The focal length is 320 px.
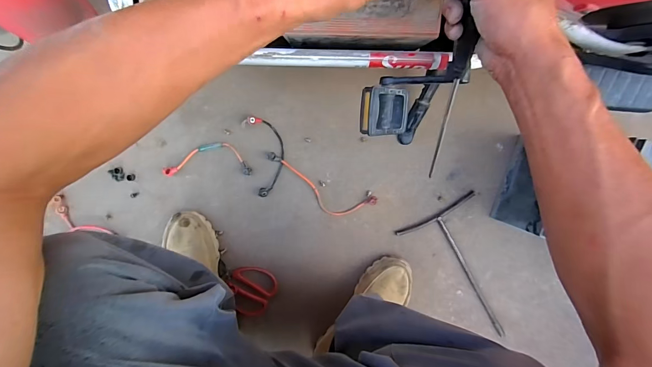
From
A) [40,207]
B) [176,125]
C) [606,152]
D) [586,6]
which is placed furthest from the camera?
[176,125]

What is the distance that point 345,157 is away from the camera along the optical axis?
65.2cm

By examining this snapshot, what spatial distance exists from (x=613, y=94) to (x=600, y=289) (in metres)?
0.41

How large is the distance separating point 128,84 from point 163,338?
20.1 centimetres

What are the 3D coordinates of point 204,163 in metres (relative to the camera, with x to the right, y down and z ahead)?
(-0.244, -0.040, 0.654)

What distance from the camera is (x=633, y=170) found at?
232 millimetres

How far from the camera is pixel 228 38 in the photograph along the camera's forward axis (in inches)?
9.28

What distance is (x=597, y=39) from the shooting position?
17.59 inches

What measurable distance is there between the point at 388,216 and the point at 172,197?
44.2 cm

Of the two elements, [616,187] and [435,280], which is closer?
[616,187]

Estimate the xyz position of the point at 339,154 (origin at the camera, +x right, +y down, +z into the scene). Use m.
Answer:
(0.028, -0.057, 0.650)

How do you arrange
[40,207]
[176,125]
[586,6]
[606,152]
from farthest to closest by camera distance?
[176,125]
[586,6]
[606,152]
[40,207]

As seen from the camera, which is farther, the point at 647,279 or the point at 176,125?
the point at 176,125

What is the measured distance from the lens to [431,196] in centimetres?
66.5

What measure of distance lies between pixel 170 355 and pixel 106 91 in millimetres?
216

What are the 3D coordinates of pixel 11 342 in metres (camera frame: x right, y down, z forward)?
(-0.162, 0.082, 0.167)

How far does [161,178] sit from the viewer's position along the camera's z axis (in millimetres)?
653

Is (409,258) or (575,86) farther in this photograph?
(409,258)

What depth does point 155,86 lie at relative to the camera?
22.6 cm

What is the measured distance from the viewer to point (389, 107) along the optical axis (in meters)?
0.43

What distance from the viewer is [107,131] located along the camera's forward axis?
220 mm

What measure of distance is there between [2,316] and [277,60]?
337mm

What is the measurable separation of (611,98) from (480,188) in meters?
0.25
